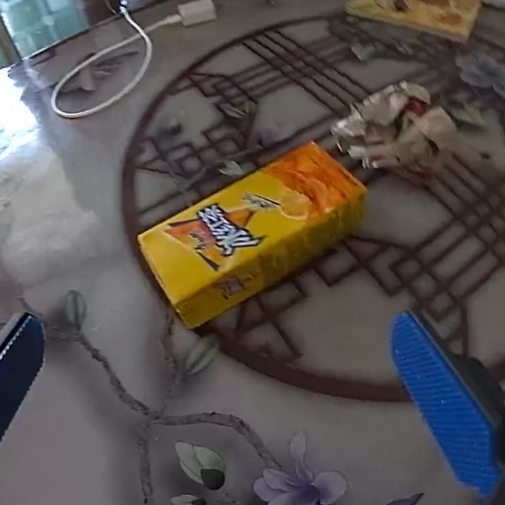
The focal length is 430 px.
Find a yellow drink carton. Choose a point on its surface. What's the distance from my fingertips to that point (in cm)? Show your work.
Where the fingertips would meet: at (219, 304), depth ≈ 13.1 cm
Yellow drink carton: at (228, 247), depth ≈ 23.6 cm
Forward = object depth - fingertip depth = 23.6 - 13.1 = 10.5 cm
Right of the fingertips ≈ 0.4 cm
Down from the fingertips ≈ -0.5 cm
Straight-line distance = sqrt(forward^2 + right^2 + down^2) = sqrt(10.5^2 + 0.4^2 + (-0.5)^2) = 10.5 cm
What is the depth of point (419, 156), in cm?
25.5
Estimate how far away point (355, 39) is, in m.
0.43
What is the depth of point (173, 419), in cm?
21.2
